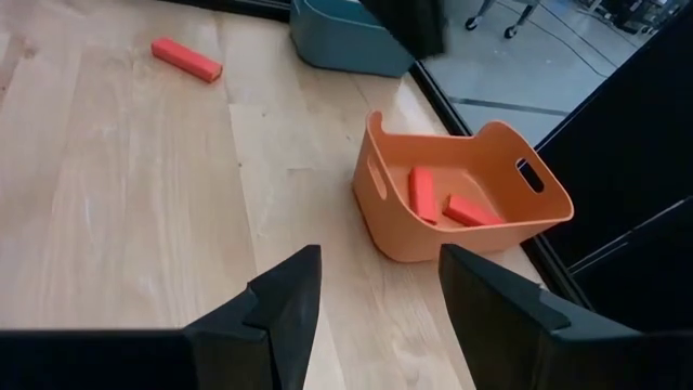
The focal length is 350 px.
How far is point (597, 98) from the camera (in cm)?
129.1
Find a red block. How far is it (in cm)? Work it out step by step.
Location: (169, 50)
Endpoints: (152, 42), (219, 75)
Size in pixels = √((219 - 152)² + (75 - 42)²) = 75 px
True size ≈ 8.1 cm
Depth = focal length × true size / size in pixels = 350 × 8.1 / 75 = 37.8 cm
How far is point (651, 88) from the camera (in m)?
1.124
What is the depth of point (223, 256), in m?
0.278
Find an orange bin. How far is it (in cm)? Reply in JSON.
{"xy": [472, 163], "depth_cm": 43.3}
